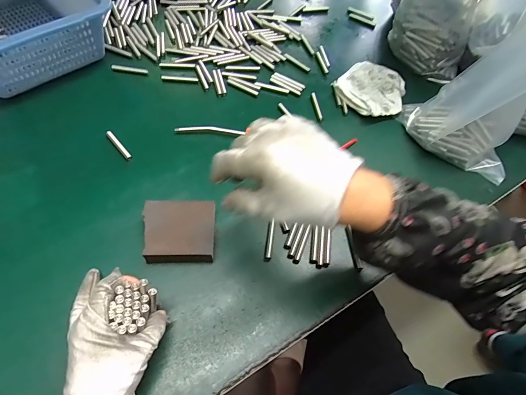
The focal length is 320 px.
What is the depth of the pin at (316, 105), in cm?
51.1
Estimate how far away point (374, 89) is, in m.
0.513
